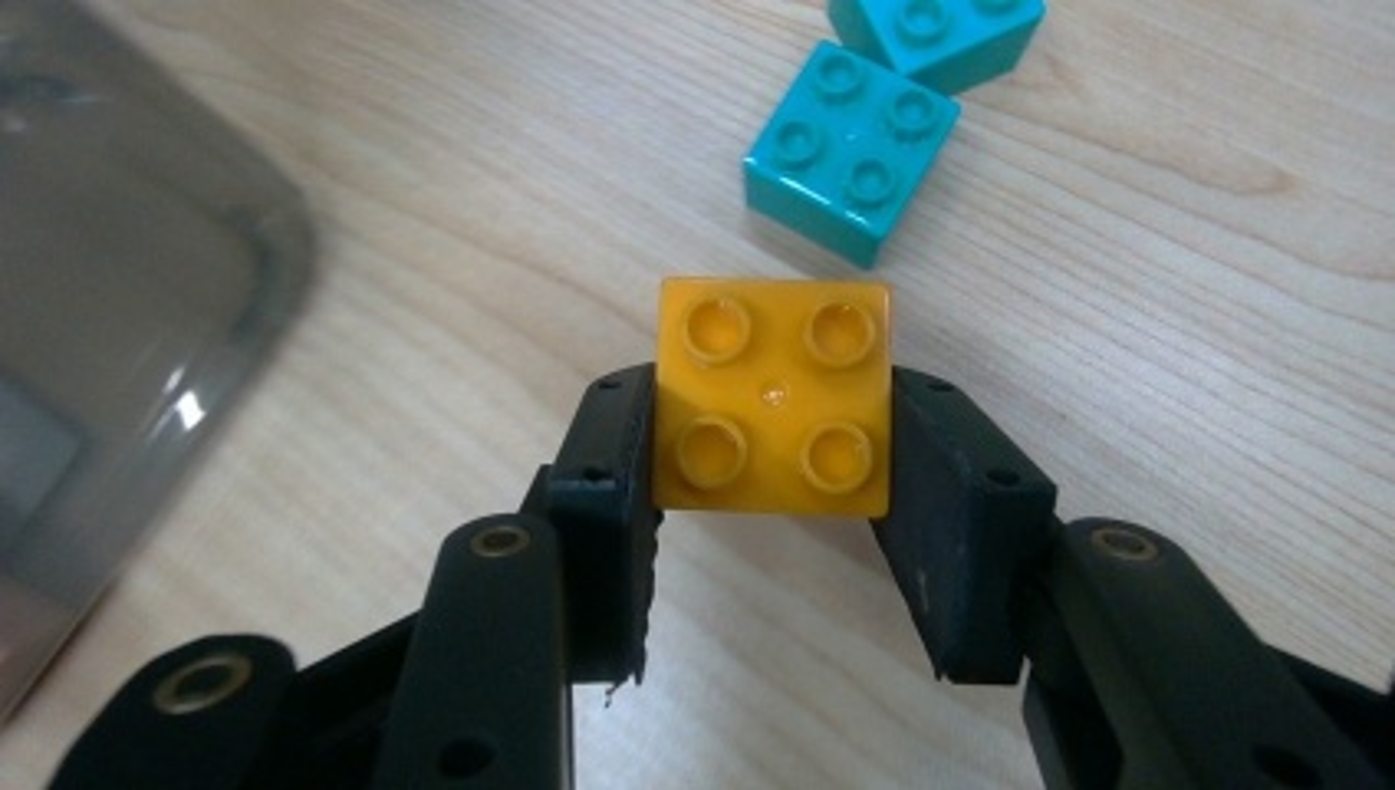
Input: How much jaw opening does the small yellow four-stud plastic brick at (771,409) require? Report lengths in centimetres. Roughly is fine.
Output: ~3 cm.
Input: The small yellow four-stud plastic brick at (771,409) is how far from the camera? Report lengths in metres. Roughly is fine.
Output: ~0.10 m.
